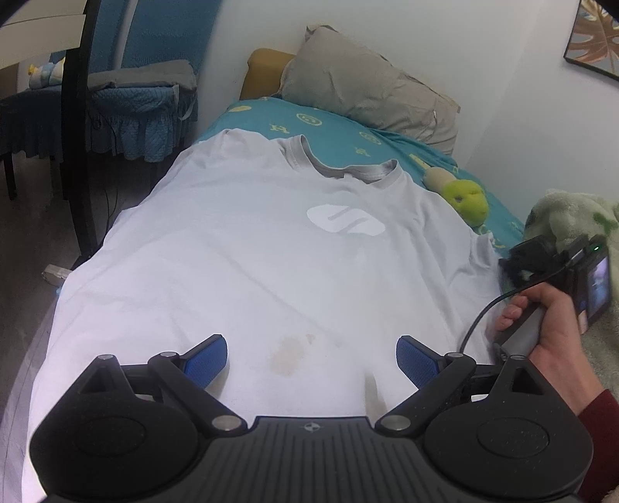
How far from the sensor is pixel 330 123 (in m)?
0.786

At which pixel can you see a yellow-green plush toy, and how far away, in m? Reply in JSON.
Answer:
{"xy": [464, 197], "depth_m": 0.562}

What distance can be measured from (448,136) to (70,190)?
1248mm

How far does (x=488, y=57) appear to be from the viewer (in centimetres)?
86.9

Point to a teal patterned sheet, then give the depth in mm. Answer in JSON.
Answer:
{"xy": [348, 128], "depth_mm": 815}

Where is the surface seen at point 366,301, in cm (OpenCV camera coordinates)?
(4.8, 2.7, 25.0)

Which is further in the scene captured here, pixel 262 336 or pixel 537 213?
pixel 537 213

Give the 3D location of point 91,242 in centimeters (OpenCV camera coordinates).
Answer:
(-61.2, -7.7, 62.4)

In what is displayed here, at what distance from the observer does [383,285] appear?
0.887ft

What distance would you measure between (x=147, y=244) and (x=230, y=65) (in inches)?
41.53

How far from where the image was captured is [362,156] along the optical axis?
2.071 ft

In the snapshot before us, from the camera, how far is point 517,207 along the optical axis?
0.959m

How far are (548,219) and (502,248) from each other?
0.780ft

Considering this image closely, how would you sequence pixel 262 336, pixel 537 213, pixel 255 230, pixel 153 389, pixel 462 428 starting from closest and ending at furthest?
pixel 462 428
pixel 153 389
pixel 262 336
pixel 255 230
pixel 537 213

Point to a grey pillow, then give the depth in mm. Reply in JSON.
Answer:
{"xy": [368, 89], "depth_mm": 839}

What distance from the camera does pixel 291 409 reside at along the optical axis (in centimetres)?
16.8

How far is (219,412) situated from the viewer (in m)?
0.064

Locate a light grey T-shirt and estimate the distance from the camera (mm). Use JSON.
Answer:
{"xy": [252, 248], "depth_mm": 268}

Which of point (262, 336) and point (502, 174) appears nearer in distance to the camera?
point (262, 336)

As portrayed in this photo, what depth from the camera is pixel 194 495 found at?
36 millimetres

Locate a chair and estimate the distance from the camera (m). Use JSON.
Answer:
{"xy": [128, 105], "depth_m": 0.590}

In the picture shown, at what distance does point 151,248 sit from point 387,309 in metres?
0.223
